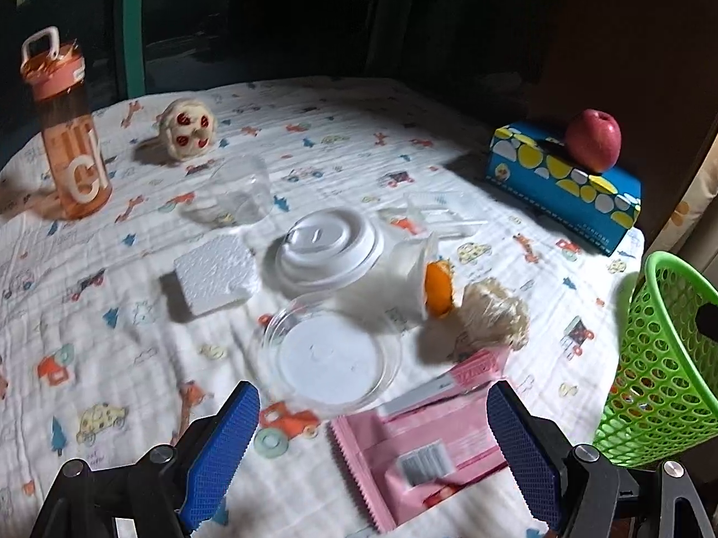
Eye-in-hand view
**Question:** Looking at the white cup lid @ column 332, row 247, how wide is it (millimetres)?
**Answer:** Roughly 89 mm.

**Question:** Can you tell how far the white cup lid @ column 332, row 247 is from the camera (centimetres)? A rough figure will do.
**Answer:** Approximately 27 cm.

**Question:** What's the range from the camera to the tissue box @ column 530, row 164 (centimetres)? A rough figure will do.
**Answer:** It's 39 cm away.

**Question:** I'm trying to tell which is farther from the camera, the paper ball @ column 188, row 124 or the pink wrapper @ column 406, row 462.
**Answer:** The farther one is the paper ball.

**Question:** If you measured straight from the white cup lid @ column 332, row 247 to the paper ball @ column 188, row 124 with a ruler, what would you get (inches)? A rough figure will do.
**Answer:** Around 11 in.

